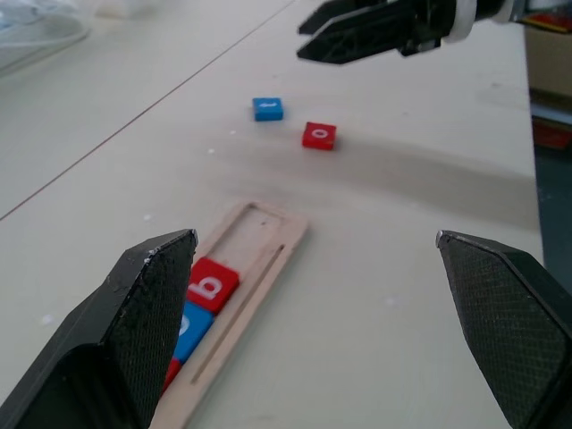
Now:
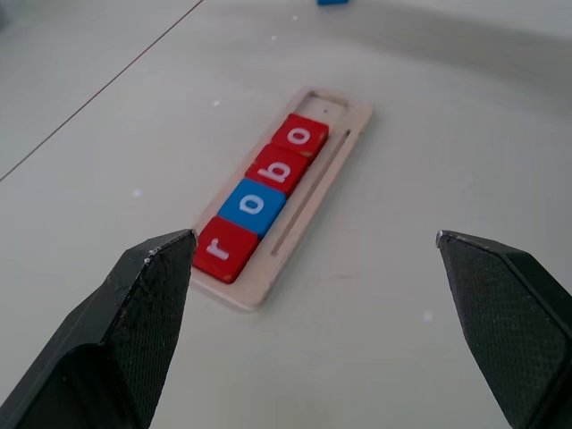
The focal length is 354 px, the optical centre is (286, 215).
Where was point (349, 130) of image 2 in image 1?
[283, 244]
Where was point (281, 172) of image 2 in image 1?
[212, 287]
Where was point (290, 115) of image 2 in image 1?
[228, 227]
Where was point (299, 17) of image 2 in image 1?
[247, 129]
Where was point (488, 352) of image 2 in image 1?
on the gripper
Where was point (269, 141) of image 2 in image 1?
[205, 254]
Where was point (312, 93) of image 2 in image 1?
[251, 205]
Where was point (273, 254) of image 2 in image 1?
[192, 382]
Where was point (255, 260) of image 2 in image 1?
[173, 389]
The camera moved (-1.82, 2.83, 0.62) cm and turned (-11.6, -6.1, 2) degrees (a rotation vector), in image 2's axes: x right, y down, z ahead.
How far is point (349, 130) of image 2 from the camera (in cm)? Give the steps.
Same point in image 1: (283, 244)
Lens distortion: small
With the camera's turn undone = (283, 244) rotated by (11.6, 6.1, -2) degrees = (321, 171)
Disparity in y = 171 − 130 = 41 px
Pixels from centre = 171 − 215 = -44 px
Depth = (focal length × move down − pixels from centre × move ahead) / disparity = (354 × 2.83 − (-44) × 0.62) / 41 = (1001.82 − (-27.28)) / 41 = 1029.1 / 41 = 25.1 cm
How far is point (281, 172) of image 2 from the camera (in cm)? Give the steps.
Same point in image 1: (212, 287)
Lens distortion: small
With the camera's turn undone = (212, 287) rotated by (11.6, 6.1, -2) degrees = (253, 216)
Disparity in y = 216 − 172 = 44 px
Pixels from centre = 216 − 215 = 1 px
Depth = (focal length × move down − pixels from centre × move ahead) / disparity = (354 × 2.83 − 1 × 0.62) / 44 = (1001.82 − 0.62) / 44 = 1001.2 / 44 = 22.8 cm
